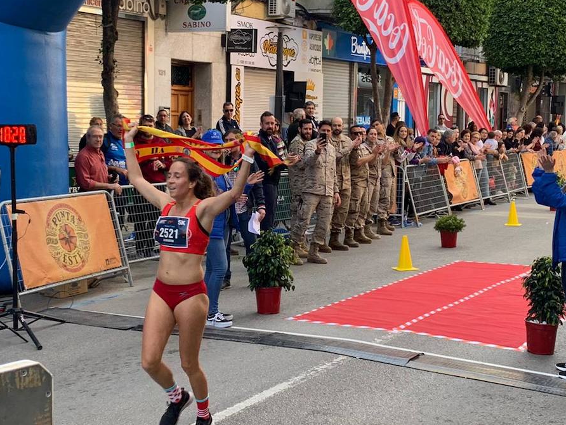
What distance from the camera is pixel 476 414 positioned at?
19.0 feet

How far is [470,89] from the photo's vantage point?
18.4 m

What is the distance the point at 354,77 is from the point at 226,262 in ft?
71.0

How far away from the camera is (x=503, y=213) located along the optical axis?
720 inches

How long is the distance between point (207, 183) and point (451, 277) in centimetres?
595

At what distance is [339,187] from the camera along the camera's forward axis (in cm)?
1297

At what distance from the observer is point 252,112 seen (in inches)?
949

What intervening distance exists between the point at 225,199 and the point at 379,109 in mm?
21742

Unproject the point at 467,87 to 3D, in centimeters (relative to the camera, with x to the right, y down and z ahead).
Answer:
(387, -260, 1831)

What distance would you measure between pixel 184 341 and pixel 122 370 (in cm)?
183

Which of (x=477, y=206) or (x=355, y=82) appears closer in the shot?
(x=477, y=206)

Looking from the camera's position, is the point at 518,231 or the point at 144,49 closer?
the point at 518,231

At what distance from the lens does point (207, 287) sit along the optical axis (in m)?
7.94

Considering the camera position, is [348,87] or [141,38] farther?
[348,87]

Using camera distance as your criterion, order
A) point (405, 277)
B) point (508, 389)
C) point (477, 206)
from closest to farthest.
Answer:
point (508, 389)
point (405, 277)
point (477, 206)

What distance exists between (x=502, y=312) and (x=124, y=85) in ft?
42.4

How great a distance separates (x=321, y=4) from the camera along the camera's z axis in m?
25.5

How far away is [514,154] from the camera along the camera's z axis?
2157 cm

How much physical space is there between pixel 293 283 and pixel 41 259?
277 centimetres

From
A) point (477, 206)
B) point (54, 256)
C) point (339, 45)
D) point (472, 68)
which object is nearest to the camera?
point (54, 256)

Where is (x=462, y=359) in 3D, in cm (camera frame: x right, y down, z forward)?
(145, 118, 712)

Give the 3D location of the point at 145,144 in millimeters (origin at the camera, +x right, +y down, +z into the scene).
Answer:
(-1202, -595, 7731)

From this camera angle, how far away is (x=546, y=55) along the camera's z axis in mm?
32402
